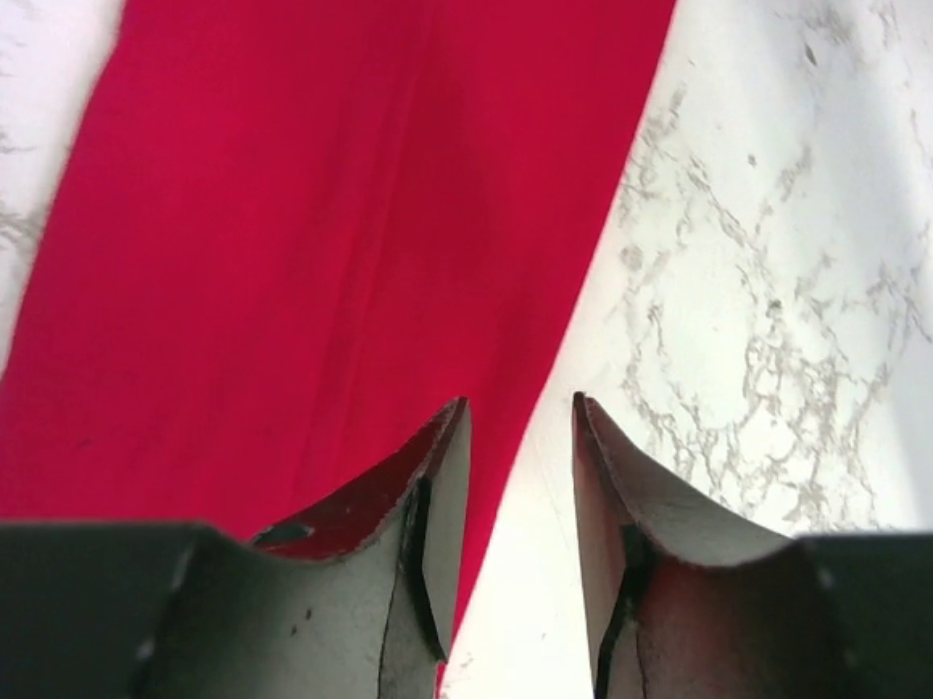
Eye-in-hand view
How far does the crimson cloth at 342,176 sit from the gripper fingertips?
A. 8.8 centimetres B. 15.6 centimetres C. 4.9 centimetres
B
